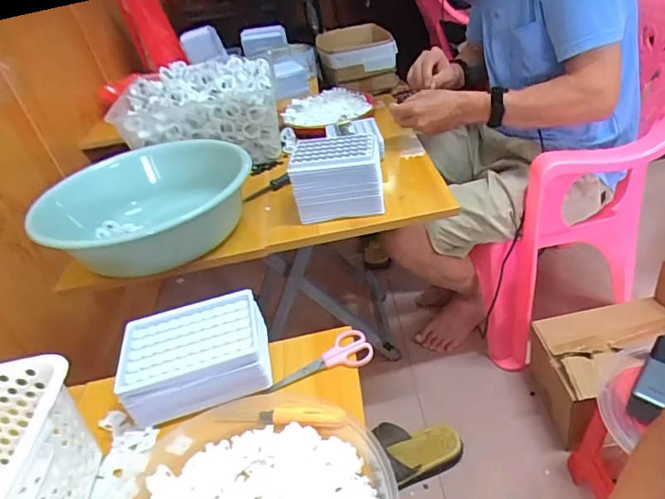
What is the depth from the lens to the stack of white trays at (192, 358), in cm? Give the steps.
Edges: (114, 382), (268, 339)
Actual span across the view ≈ 16.6 cm
Span in the image = √((268 − 114)² + (382 − 339)²) = 160 px
Focal length ≈ 490 px
Depth = focal length × actual span / span in the image = 490 × 16.6 / 160 = 50.8 cm
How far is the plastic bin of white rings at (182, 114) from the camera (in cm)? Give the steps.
Edges: (105, 117), (280, 132)
Actual span across the view ≈ 33.1 cm
Span in the image = √((280 − 105)² + (132 − 117)²) = 176 px
Depth = focal length × actual span / span in the image = 490 × 33.1 / 176 = 92.2 cm
